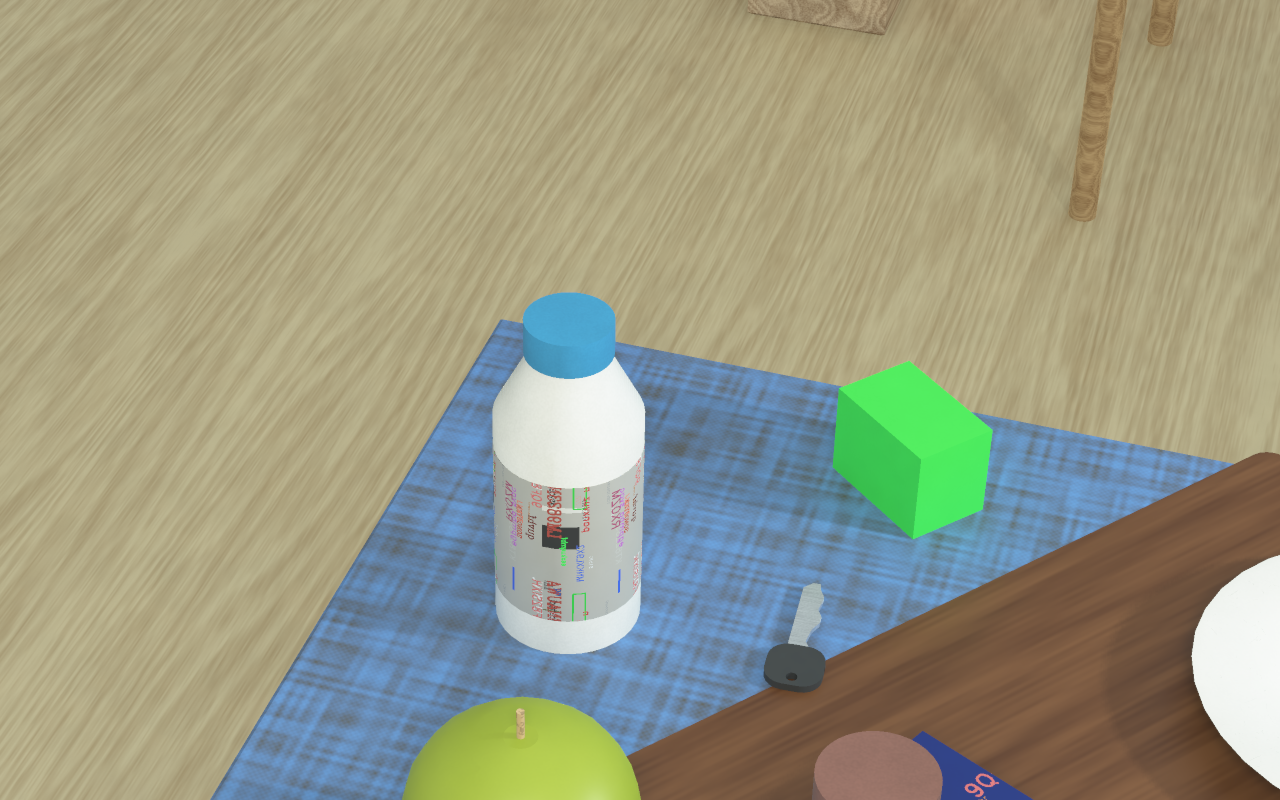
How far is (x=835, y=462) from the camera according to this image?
1.005m

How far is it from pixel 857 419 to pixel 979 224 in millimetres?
1746

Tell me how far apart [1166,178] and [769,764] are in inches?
78.20

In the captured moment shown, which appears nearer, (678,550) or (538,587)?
(538,587)

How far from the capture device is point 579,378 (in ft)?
2.844

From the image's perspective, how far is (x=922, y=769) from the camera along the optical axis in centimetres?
63.0

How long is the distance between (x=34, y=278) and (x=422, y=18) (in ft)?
2.037

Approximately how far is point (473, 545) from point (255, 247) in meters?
1.715

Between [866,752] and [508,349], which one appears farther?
[508,349]

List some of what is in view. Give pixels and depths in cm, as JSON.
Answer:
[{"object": "block", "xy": [911, 449], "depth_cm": 95.7}, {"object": "bottle", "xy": [568, 482], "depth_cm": 87.7}]

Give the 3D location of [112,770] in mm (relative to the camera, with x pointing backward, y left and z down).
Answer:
(-2070, 406, 285)

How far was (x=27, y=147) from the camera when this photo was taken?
109.38 inches

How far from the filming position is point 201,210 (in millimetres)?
2691

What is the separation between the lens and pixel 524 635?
924 millimetres

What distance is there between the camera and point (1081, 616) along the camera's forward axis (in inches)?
37.14

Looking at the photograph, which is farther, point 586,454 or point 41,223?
point 41,223

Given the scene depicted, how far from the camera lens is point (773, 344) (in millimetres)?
2529

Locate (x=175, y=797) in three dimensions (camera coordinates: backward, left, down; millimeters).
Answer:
(-2048, 354, 303)
